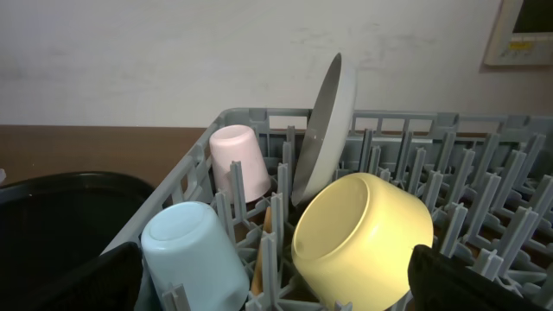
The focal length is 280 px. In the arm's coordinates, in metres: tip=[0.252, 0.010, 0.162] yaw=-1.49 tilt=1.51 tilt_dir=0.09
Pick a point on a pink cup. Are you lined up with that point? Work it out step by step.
Pink cup: at (233, 142)
Where the gripper would land, going straight down: below the picture
Gap right in the picture ≈ -0.053 m
Gap up in the picture ≈ 0.235 m
Picture right, in the arm's axes = (cos(yaw), sin(yaw)) = (cos(-1.49), sin(-1.49)) = (0.081, -0.997)
Picture up, in the arm's axes = (-sin(yaw), cos(yaw)) = (0.997, 0.081)
Move = gap right × picture right + gap up × picture up = -0.053 × (0.081, -0.997) + 0.235 × (0.997, 0.081) = (0.230, 0.072) m
Target = tip + move = (0.252, 0.010) + (0.230, 0.072) = (0.482, 0.082) m
Length of the move = √(0.230² + 0.072²) = 0.241 m
Lined up (within 0.02 m)? 0.241 ≥ 0.02, so no
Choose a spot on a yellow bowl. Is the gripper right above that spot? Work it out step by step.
Yellow bowl: at (365, 221)
Where the gripper would land, going straight down: below the picture
Gap right in the picture ≈ 0.058 m
Gap up in the picture ≈ 0.078 m
Picture right, in the arm's axes = (cos(yaw), sin(yaw)) = (cos(-1.49), sin(-1.49)) = (0.081, -0.997)
Picture up, in the arm's axes = (-sin(yaw), cos(yaw)) = (0.997, 0.081)
Move = gap right × picture right + gap up × picture up = 0.058 × (0.081, -0.997) + 0.078 × (0.997, 0.081) = (0.082, -0.052) m
Target = tip + move = (0.252, 0.010) + (0.082, -0.052) = (0.334, -0.042) m
Length of the move = √(0.082² + (-0.052)²) = 0.097 m
Lined up (within 0.02 m)? 0.097 ≥ 0.02, so no
